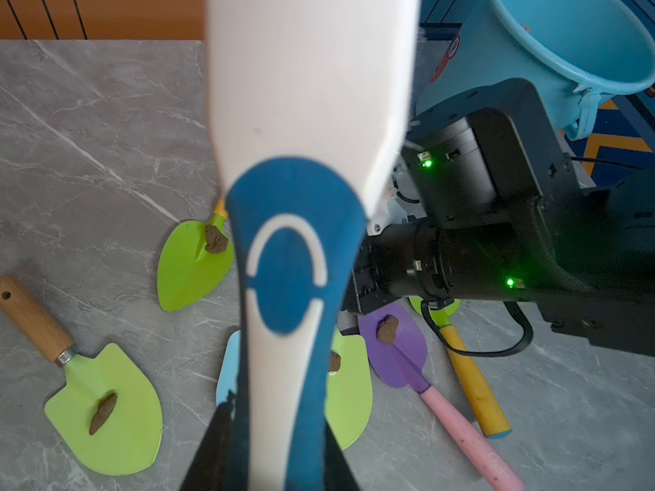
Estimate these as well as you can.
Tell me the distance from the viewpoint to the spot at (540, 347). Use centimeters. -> about 45.4 cm
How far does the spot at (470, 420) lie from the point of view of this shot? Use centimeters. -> about 38.2 cm
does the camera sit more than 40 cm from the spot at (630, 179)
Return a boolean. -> false
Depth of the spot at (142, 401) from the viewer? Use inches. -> about 10.5 in
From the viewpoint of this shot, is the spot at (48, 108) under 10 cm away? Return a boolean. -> false
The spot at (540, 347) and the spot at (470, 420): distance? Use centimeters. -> about 13.9 cm
